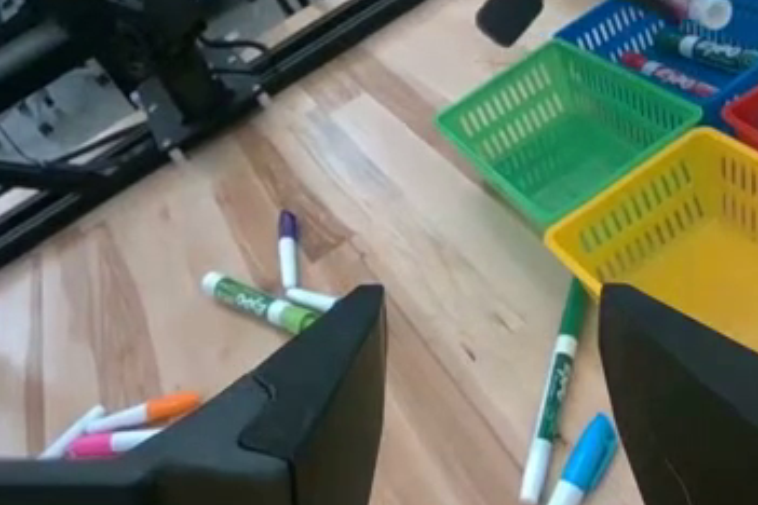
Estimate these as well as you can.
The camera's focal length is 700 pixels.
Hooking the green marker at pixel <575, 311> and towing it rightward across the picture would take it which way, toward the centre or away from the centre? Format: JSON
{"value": "away from the centre"}
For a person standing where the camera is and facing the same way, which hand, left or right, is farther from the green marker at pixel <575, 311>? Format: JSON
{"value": "left"}
